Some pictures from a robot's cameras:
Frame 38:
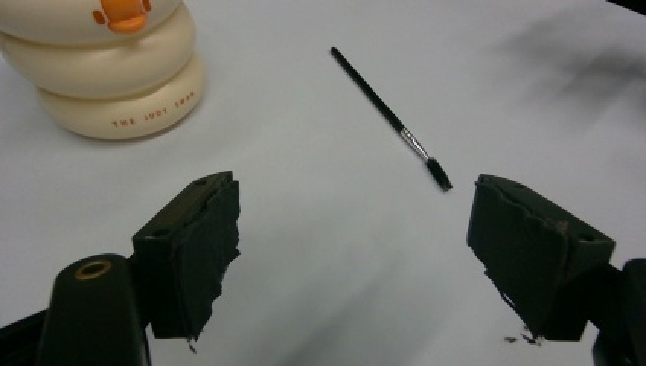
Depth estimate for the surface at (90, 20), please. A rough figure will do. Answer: approximately 6 inches
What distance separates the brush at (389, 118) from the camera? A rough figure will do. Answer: approximately 10 inches
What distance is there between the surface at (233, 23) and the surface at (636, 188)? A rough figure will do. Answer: approximately 14 inches
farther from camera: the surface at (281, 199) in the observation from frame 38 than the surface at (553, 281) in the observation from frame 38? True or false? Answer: true
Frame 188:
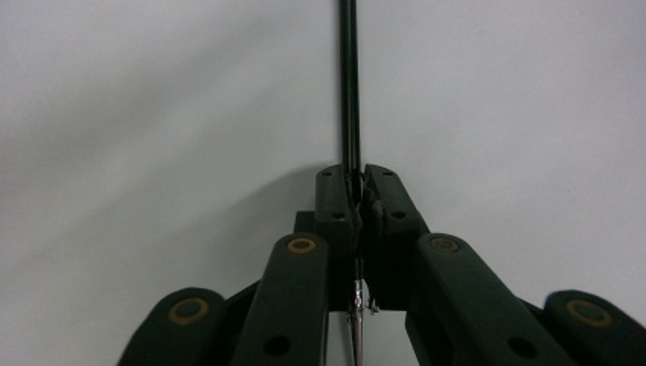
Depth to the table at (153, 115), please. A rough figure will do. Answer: approximately 4 inches
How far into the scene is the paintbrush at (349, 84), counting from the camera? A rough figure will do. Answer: approximately 4 inches
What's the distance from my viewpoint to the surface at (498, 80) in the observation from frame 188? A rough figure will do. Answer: approximately 4 inches
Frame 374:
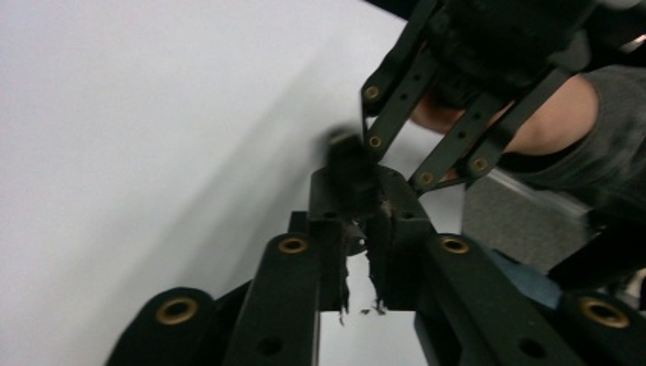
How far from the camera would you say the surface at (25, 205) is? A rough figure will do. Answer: approximately 8 inches
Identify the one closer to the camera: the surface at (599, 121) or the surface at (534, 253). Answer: the surface at (599, 121)
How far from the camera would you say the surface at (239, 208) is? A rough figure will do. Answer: approximately 9 inches
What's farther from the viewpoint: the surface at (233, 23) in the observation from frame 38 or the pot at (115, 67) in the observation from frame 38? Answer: the surface at (233, 23) in the observation from frame 38
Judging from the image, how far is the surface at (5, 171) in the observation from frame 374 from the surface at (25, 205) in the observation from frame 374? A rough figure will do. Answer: approximately 1 inch
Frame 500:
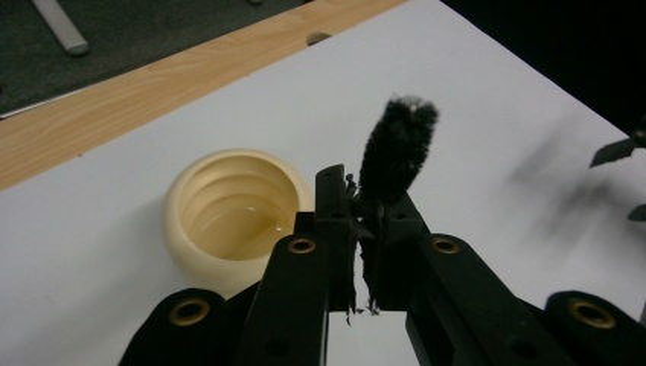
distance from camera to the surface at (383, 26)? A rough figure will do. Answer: approximately 20 inches
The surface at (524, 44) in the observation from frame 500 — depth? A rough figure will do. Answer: approximately 25 inches
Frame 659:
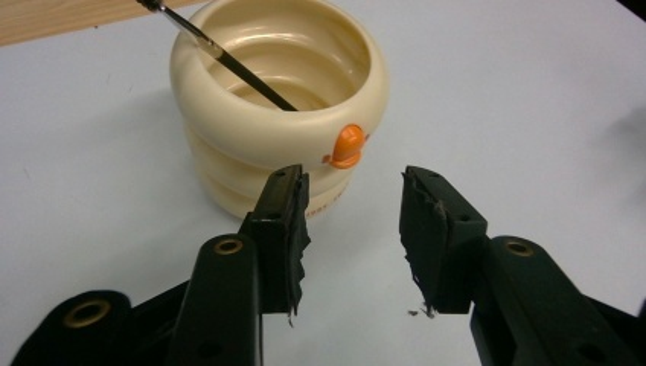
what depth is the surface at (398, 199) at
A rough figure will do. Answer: approximately 9 inches
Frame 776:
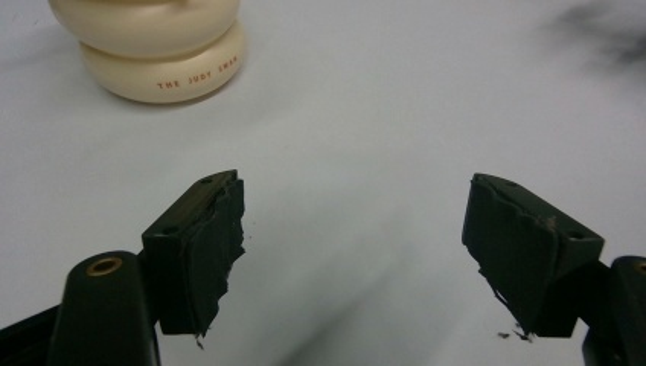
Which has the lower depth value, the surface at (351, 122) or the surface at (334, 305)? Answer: the surface at (334, 305)
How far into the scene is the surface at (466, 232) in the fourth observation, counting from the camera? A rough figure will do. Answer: approximately 14 inches
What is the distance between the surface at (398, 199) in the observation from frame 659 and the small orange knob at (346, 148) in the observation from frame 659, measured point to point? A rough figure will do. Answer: approximately 4 inches
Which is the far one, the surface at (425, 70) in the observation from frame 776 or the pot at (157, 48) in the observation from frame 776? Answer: the surface at (425, 70) in the observation from frame 776
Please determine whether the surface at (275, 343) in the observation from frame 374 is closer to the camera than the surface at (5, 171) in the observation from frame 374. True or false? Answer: true
